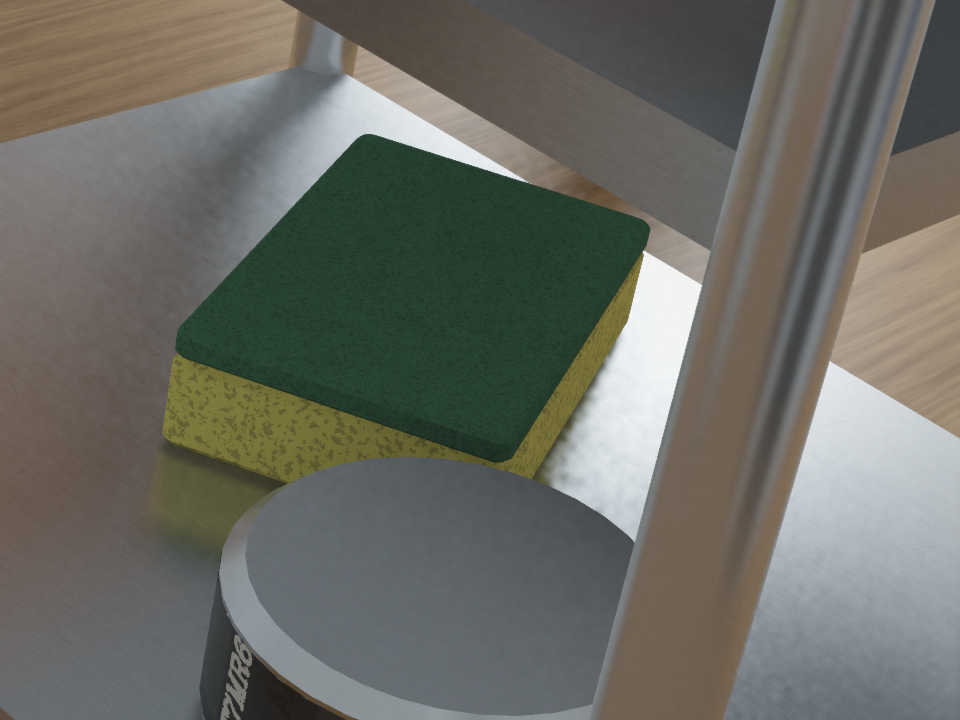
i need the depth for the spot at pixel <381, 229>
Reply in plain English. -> The distance between the camera and the spot at pixel <381, 229> comes out to 60.6 cm.
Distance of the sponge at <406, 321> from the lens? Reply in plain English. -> Looking through the camera, the sponge at <406, 321> is about 57.3 cm away.
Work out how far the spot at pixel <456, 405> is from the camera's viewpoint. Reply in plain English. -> The estimated depth of the spot at pixel <456, 405> from the camera is 54.8 cm.
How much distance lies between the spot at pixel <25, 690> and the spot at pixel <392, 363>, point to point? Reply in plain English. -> Between the spot at pixel <25, 690> and the spot at pixel <392, 363>, the distance is 11.0 cm.
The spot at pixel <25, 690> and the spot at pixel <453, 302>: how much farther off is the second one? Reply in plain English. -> The difference in camera distance, the spot at pixel <453, 302> minus the spot at pixel <25, 690>, is 9.4 cm.
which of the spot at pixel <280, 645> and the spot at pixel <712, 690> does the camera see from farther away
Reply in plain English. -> From the camera's viewpoint, the farther of the spot at pixel <280, 645> and the spot at pixel <712, 690> is the spot at pixel <280, 645>.
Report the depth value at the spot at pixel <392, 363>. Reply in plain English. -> The estimated depth of the spot at pixel <392, 363> from the camera is 55.7 cm.
